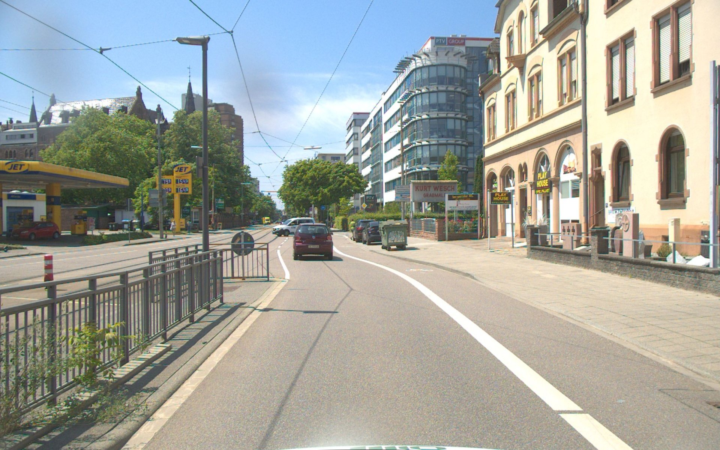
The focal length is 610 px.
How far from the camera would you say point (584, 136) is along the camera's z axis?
23.7 metres

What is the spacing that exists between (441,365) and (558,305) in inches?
207

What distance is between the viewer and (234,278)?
1589cm

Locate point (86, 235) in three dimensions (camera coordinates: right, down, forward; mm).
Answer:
(-22134, 1074, 47882)

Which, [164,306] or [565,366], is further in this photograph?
[164,306]

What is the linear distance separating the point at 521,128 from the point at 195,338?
26.8 m

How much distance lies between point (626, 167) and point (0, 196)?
5678cm

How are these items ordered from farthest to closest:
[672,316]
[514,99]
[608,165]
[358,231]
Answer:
[358,231] > [514,99] > [608,165] > [672,316]

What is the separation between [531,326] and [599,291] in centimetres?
413

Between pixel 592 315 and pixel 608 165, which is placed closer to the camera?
pixel 592 315

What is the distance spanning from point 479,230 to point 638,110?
786 inches

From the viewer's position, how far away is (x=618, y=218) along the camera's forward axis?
18.6 metres

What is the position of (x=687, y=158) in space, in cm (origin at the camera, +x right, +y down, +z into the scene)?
(908, -168, 1707)

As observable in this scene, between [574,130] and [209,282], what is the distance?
1900 cm

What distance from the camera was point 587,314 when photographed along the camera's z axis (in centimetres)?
974

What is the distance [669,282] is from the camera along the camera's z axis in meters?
12.6

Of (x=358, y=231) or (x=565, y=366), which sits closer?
(x=565, y=366)

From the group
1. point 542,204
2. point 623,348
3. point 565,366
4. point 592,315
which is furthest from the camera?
point 542,204

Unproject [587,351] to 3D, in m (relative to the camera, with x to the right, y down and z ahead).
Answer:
(2.61, 1.46, 7.14)

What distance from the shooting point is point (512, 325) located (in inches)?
353

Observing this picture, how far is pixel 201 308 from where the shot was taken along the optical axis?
9.46 metres

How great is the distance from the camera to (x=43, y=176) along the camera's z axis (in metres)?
46.9

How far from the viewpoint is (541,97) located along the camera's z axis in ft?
93.6
